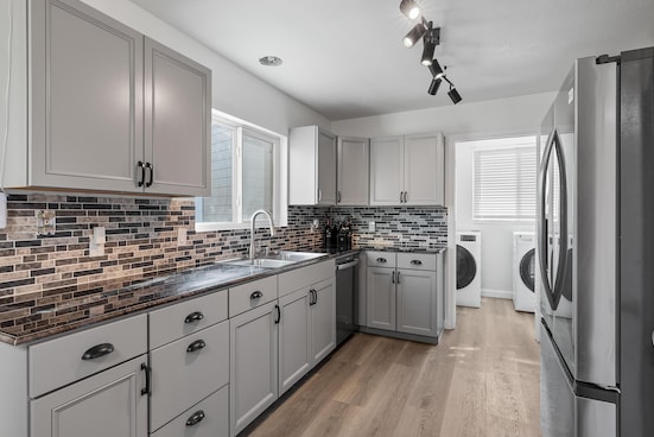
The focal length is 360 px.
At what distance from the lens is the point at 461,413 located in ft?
7.40

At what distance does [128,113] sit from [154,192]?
38 cm

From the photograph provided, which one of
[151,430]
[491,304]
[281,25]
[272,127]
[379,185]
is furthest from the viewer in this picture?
[491,304]

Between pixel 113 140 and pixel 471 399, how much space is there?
2.62 meters

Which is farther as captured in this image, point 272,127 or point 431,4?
point 272,127

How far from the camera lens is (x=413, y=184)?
12.3 ft

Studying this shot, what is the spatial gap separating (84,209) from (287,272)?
1.18 m

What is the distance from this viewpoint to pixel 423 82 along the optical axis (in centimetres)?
319

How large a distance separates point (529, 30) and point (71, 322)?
2.83 meters

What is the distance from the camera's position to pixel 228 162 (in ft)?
9.51

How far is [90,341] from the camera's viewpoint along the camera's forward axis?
46.3 inches

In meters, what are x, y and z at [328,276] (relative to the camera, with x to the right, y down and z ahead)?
(0.01, 0.48, 2.96)

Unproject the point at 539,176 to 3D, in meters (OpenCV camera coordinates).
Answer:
(1.15, -0.23, 1.97)

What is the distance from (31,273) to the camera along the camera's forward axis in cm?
153

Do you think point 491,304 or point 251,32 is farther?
point 491,304

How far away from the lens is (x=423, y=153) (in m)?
3.71

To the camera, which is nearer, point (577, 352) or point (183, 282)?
point (577, 352)

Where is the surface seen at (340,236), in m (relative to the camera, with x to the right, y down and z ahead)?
(0.15, 0.22, 4.17)

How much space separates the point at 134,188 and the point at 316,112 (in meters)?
2.79

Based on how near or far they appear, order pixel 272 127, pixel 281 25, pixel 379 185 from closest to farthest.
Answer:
pixel 281 25 < pixel 272 127 < pixel 379 185

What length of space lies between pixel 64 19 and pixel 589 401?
92.7 inches

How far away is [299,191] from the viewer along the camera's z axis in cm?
353

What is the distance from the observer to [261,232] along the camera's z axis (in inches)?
124
